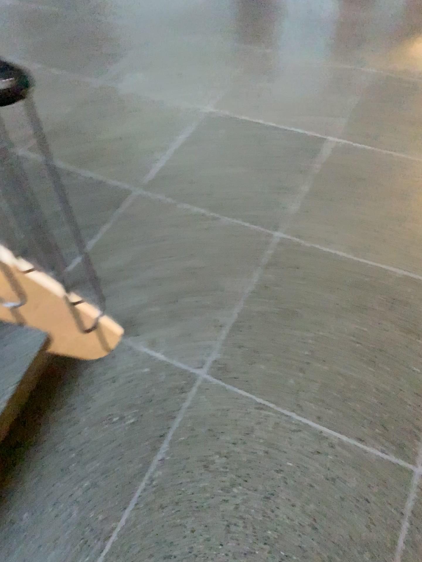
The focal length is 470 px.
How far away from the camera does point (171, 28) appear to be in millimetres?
3090

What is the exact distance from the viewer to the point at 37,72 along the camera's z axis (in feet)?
9.20

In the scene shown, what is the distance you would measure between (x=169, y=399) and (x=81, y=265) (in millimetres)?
674

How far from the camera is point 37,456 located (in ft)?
4.51

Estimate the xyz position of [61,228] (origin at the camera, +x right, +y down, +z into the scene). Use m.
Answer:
(-0.62, -0.20, 1.96)

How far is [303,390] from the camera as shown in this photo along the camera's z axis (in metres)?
1.47

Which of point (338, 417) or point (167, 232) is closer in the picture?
point (338, 417)

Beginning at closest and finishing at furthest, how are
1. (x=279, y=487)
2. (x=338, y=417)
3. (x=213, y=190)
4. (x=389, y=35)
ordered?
1. (x=279, y=487)
2. (x=338, y=417)
3. (x=213, y=190)
4. (x=389, y=35)

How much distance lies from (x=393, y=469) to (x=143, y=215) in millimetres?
1323

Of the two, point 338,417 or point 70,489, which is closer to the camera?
point 70,489

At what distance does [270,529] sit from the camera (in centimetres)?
123

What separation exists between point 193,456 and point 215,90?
78.4 inches

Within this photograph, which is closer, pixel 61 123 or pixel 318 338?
pixel 318 338

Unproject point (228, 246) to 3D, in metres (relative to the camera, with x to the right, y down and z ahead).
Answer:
(0.07, -0.12, 1.87)

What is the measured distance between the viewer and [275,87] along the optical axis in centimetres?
259

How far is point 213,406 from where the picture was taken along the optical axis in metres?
1.45

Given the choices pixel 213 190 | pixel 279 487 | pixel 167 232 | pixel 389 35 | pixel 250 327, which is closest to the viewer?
pixel 279 487

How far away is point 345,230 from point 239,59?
1482mm

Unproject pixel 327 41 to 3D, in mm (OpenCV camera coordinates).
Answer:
(721, -1435, 2887)

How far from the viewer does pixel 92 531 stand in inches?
49.0

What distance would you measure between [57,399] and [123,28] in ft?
8.56

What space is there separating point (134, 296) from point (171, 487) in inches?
27.0

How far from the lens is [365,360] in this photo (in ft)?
5.02
